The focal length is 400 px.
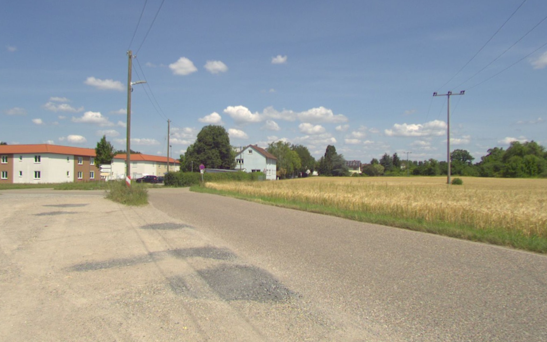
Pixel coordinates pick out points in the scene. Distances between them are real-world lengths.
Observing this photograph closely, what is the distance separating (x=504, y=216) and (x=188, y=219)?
8.40 m

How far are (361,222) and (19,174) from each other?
75.2 m

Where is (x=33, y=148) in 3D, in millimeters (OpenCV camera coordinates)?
(-45118, -4072, 71235)

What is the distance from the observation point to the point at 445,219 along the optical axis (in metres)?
11.4

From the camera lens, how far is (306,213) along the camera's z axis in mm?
14094

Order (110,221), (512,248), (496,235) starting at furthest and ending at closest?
(110,221) > (496,235) > (512,248)

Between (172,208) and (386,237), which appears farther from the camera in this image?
(172,208)

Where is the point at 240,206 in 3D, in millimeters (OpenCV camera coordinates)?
(-1436, 1457, 16936)

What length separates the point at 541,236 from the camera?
909 cm

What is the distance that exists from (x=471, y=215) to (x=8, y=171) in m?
79.0

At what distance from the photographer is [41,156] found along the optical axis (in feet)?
223

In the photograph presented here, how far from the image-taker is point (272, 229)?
33.2 ft

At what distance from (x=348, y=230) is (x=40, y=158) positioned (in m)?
72.8

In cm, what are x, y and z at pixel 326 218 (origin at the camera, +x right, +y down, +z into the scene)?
(159, 140, 1257)

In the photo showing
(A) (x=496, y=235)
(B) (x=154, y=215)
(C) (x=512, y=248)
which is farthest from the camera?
(B) (x=154, y=215)

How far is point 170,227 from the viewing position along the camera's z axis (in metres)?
10.4

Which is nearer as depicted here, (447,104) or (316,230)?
(316,230)

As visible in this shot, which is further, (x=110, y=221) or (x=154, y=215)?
(x=154, y=215)

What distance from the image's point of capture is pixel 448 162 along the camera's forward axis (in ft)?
191

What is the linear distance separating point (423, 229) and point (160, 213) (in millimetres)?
9101

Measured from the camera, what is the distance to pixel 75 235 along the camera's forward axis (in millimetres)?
9346

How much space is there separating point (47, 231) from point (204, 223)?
425 centimetres

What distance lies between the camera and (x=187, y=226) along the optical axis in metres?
10.7
